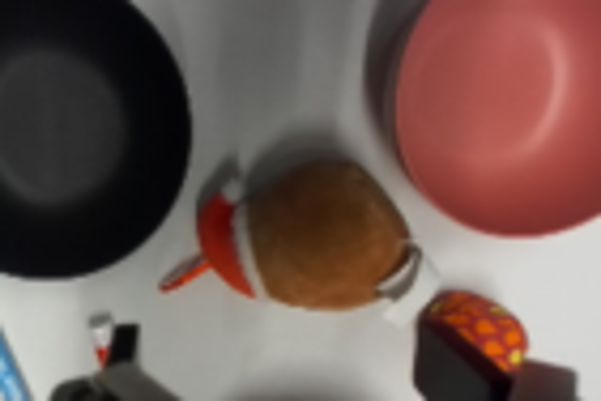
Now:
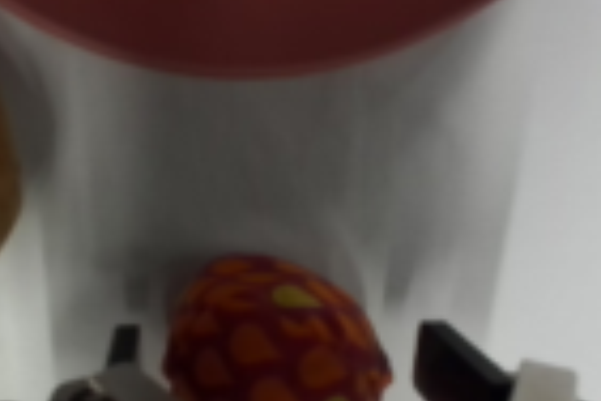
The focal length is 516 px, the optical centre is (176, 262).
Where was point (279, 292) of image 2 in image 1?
[482, 305]
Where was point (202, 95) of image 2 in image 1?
[444, 224]
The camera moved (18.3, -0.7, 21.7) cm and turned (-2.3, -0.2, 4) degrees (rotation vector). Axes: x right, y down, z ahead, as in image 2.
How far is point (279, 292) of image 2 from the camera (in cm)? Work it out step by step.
Same point in image 1: (482, 305)
Lens distortion: small
Corrected for the turn = (482, 305) rotated by (2.3, 0.2, -4) degrees = (485, 263)
Disparity in x = 485 - 279 = 206 px
Pixels from centre = 485 - 176 = 309 px
Depth = (focal length × move right - pixels from centre × move ahead) / disparity = (516 × 18.3 - 309 × 21.7) / 206 = (9442.8 - 6705.3) / 206 = 2737.5 / 206 = 13.3 cm
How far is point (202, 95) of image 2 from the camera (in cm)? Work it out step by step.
Same point in image 1: (444, 224)
Lens distortion: small
Corrected for the turn = (444, 224) rotated by (2.3, 0.2, -4) degrees = (443, 184)
Disparity in x = 443 - 202 = 241 px
Pixels from centre = 443 - 176 = 267 px
Depth = (focal length × move right - pixels from centre × move ahead) / disparity = (516 × 18.3 - 267 × 21.7) / 241 = (9442.8 - 5793.9) / 241 = 3648.9 / 241 = 15.1 cm
